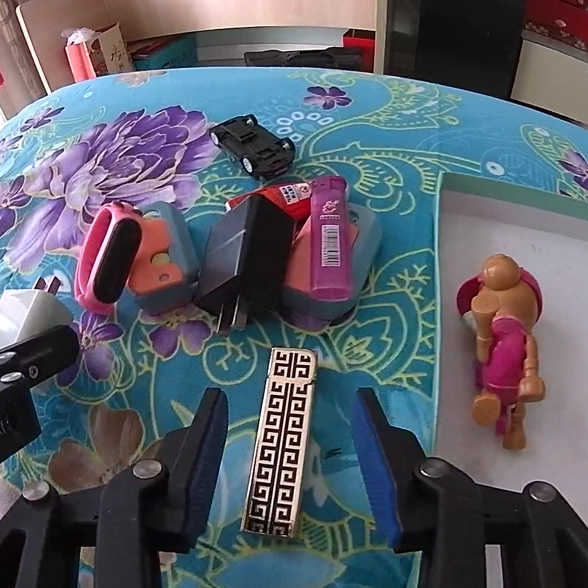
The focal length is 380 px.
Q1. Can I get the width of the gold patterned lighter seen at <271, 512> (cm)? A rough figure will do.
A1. 2 centimetres.

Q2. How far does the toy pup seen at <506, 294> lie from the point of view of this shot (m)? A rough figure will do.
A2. 0.14 metres.

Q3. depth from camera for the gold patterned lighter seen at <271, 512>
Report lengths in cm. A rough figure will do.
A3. 12 centimetres.

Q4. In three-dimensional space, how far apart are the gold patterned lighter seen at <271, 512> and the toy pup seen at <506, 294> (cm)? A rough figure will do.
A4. 13 centimetres.

